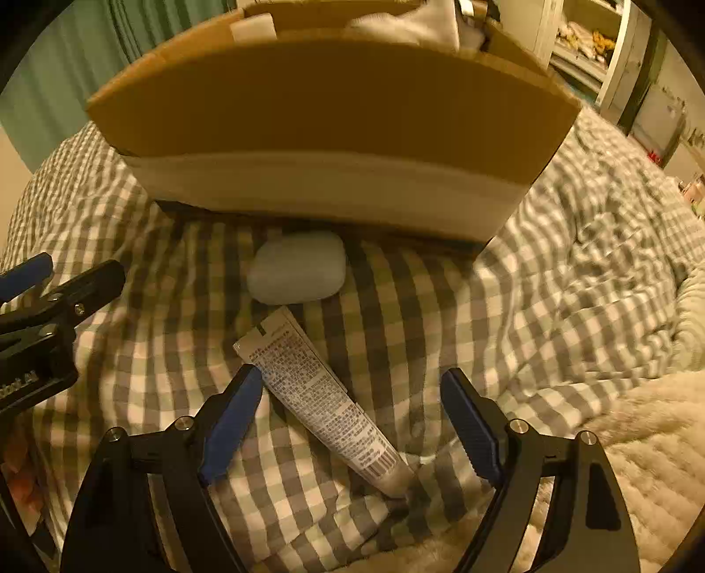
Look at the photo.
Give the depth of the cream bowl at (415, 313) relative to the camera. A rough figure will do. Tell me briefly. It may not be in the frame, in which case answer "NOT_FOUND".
NOT_FOUND
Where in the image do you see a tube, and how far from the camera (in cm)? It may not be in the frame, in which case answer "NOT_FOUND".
(324, 399), 12 cm
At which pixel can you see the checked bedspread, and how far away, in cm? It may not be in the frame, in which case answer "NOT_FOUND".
(550, 273), 15 cm
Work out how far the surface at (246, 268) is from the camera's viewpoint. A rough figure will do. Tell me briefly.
Its depth is about 14 cm.
